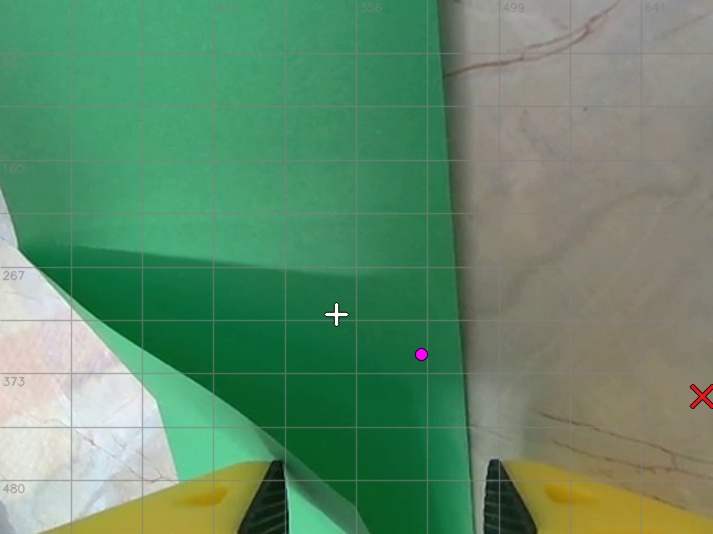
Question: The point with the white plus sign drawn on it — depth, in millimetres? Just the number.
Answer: 106

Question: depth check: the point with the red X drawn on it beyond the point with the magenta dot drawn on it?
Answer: No.

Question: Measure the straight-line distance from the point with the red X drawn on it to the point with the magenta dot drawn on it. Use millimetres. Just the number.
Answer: 39

